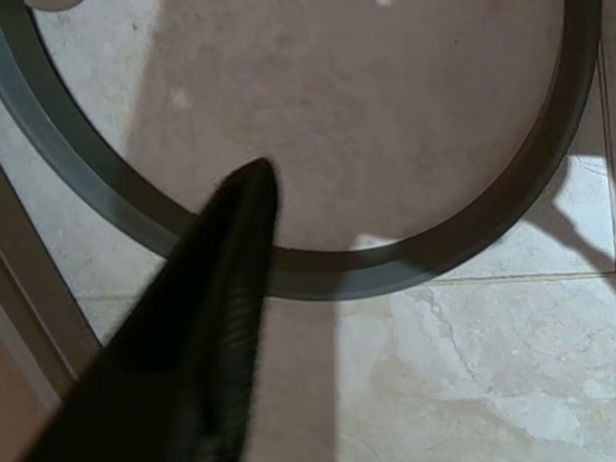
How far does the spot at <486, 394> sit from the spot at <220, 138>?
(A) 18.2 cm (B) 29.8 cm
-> (A)
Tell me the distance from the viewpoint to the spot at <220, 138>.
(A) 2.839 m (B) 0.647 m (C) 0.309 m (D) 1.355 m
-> (C)
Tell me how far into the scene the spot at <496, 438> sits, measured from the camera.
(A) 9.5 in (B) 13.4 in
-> (B)
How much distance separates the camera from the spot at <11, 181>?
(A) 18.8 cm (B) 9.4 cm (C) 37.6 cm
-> (C)
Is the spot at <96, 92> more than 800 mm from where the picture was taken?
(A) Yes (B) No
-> (B)
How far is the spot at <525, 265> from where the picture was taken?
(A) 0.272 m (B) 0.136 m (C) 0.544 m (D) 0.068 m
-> (A)
